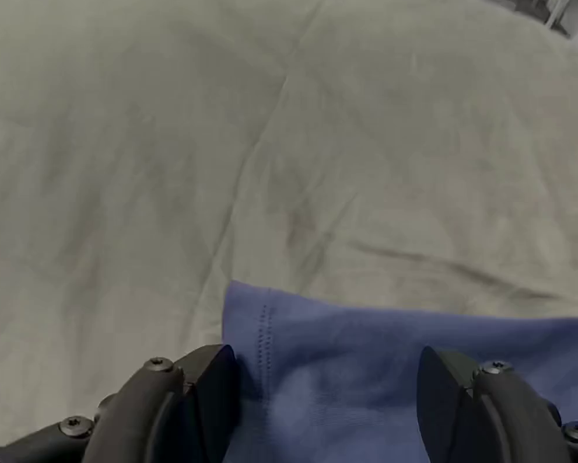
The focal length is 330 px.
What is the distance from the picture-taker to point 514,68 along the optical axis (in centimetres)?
23.1

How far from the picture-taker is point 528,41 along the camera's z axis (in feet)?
0.914

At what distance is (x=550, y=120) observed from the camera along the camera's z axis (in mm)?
197

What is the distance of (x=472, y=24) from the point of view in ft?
0.893

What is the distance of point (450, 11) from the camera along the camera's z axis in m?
0.282

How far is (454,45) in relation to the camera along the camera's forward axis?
233 mm
